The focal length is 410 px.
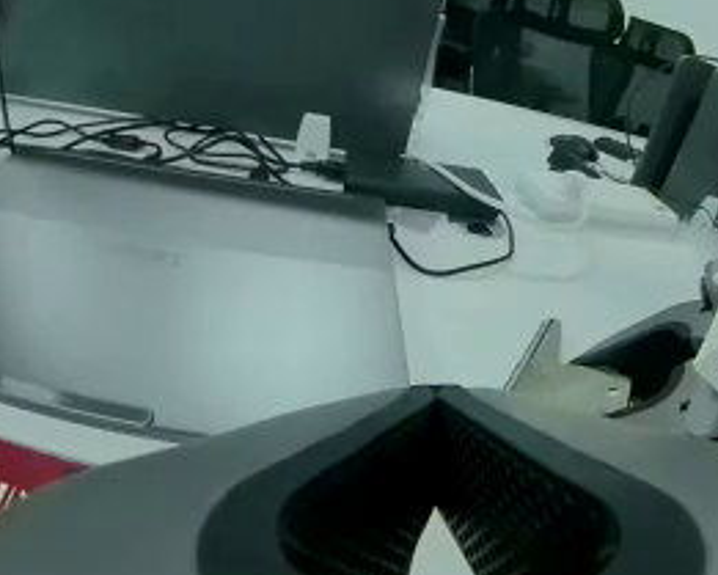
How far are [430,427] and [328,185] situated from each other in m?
0.361

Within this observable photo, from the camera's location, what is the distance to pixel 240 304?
0.853 feet

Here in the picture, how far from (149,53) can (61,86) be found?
138 mm

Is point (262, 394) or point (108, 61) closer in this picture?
point (262, 394)

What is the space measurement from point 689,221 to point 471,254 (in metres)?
0.450

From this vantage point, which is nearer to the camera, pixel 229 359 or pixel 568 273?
pixel 229 359

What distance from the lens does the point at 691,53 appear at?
1138 mm

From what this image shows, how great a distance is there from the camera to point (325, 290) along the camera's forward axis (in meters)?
0.282

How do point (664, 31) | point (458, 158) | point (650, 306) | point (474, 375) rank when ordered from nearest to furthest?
point (474, 375)
point (650, 306)
point (458, 158)
point (664, 31)

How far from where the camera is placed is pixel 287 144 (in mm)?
488

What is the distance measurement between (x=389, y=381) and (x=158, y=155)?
33.7 cm

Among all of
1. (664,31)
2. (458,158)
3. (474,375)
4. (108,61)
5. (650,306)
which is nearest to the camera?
(474,375)

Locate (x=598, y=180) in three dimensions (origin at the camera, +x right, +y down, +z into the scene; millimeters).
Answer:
(346, -144, 524)

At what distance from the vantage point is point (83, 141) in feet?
1.331

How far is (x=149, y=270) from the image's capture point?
0.867 ft

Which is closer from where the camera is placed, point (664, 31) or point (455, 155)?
point (455, 155)

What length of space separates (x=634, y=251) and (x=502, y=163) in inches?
10.09

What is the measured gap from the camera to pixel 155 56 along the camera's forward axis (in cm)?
41.6

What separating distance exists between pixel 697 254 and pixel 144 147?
2.333ft

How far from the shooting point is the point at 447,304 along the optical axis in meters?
0.328

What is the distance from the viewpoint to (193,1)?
376 millimetres

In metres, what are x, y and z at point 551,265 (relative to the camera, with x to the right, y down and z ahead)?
(0.194, -0.017, 0.395)

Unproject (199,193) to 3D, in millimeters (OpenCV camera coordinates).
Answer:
(-136, -74, 341)
